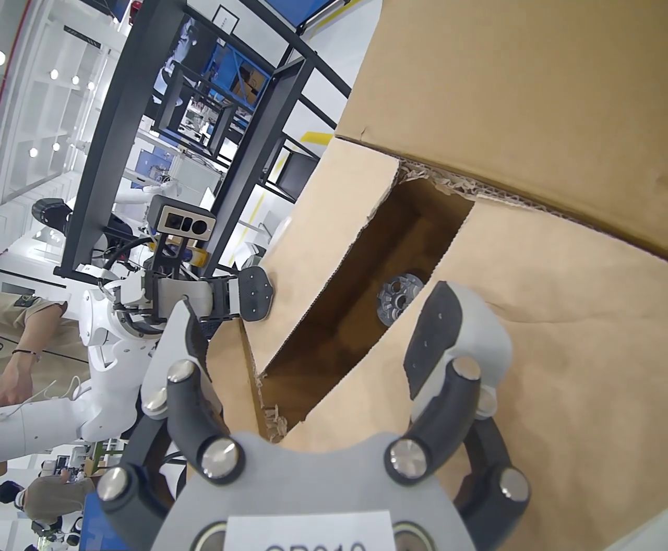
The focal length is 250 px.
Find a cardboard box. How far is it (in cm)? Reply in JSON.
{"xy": [536, 111], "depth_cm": 10.3}
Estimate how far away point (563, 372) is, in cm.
8.5
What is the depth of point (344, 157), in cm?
22.8
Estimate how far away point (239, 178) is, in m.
0.76
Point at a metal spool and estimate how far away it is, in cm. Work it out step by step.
Pixel: (397, 293)
Edges: (378, 316), (412, 274)
Apparent span = √((412 - 378)² + (316 - 274)²) = 54 px
True span ≈ 5.7 cm
Distance from the camera = focal length · true span / apparent span = 250 · 5.7 / 54 = 26.4 cm
